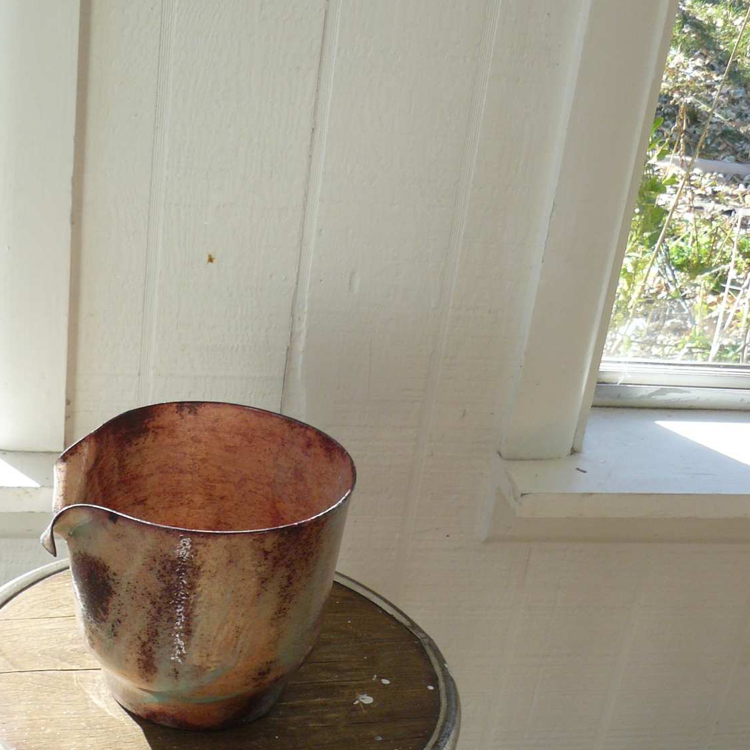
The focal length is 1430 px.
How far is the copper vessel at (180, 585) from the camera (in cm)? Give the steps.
Edge pixels: (198, 402), (198, 727)
Real span: about 18.4 cm
Span in pixels = 727 - 402 = 325 px
Distance from the camera = focal length * real span / span in pixels = 1430 * 18.4 / 325 = 81.0 cm
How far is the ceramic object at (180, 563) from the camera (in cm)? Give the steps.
Edge pixels: (198, 400), (198, 728)
Real span: about 18.5 cm
Span in pixels = 728 - 400 = 328 px
Distance from the camera = focal length * real span / span in pixels = 1430 * 18.5 / 328 = 80.7 cm
